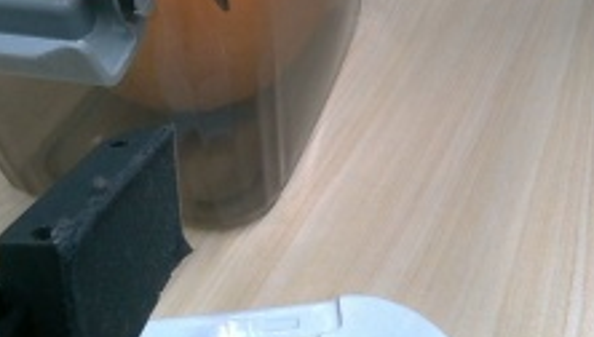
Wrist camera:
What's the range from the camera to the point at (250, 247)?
approx. 23.5 centimeters
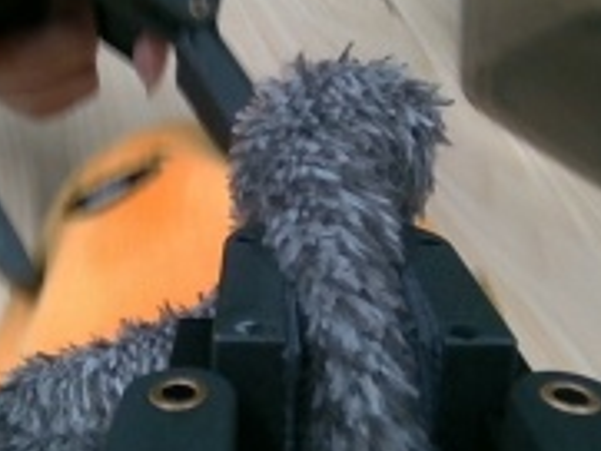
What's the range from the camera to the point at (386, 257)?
approx. 8.7 centimeters
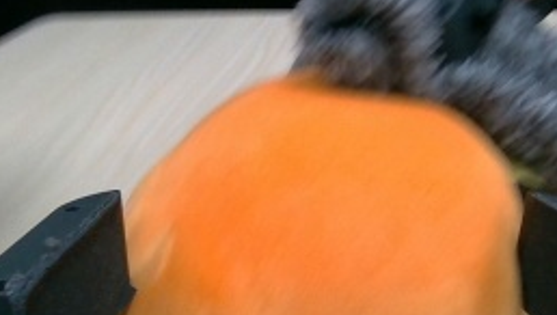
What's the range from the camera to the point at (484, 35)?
approx. 12.9 centimeters
